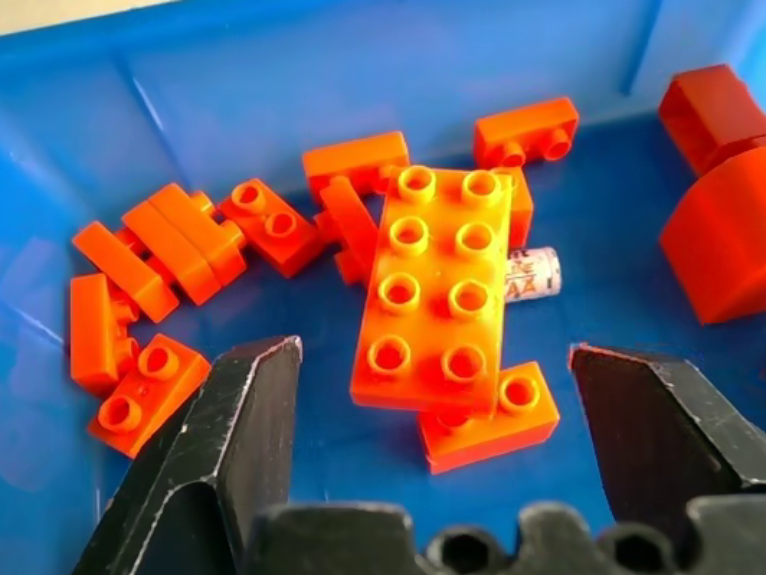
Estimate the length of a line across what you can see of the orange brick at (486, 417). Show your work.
Real size: about 3.2 cm
Endpoints: (424, 439), (552, 396)
Apparent size = sqrt((552 - 424)^2 + (439 - 396)^2) = 135 px
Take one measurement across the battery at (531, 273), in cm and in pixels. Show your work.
Real size: about 1.4 cm
Endpoints: (530, 250), (534, 298)
Apparent size = sqrt((534 - 530)^2 + (298 - 250)^2) = 48 px
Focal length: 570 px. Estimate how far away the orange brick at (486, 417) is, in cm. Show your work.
Depth = focal length * real size / apparent size = 570 * 3.2 / 135 = 13.5 cm
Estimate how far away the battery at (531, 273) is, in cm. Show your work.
Depth = focal length * real size / apparent size = 570 * 1.4 / 48 = 16.6 cm
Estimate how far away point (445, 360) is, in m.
0.114
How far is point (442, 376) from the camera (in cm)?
11.6
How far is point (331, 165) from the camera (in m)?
0.171
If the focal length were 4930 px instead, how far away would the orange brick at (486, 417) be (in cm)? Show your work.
Depth = focal length * real size / apparent size = 4930 * 3.2 / 135 = 116.9 cm
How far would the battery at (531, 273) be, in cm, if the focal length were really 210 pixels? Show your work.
Depth = focal length * real size / apparent size = 210 * 1.4 / 48 = 6.1 cm
